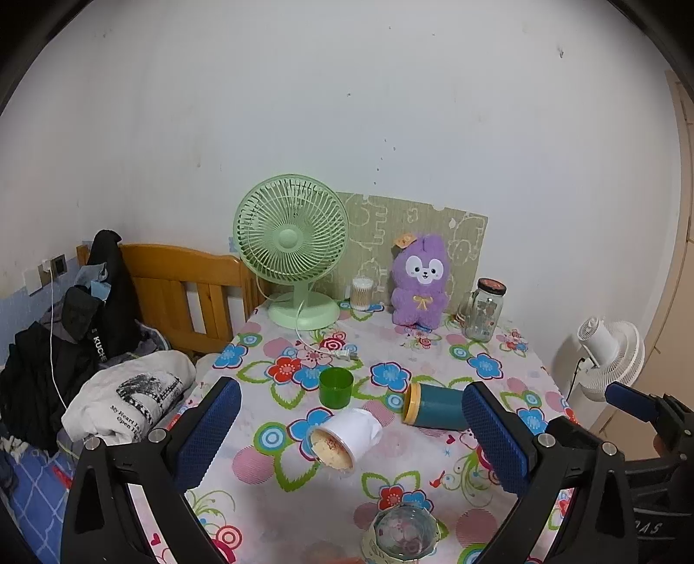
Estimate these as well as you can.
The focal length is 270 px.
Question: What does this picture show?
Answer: A robot's gripper arms reach over a table with a flowery cloth, holding cups, a jar, a fan and a plush toy, beside a bed in a white-walled room.

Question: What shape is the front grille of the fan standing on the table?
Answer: Round, like a circle

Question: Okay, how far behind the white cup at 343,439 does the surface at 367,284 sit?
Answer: ~16.0 inches

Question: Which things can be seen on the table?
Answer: A green fan, a purple plush toy, a clear jar with a dark lid, a small container of cotton swabs, a green cup, a white cup, a dark teal cylinder and a clear glass dish.

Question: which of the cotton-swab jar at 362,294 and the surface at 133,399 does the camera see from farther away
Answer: the cotton-swab jar at 362,294

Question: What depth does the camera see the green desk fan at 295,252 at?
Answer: ~18.3 inches

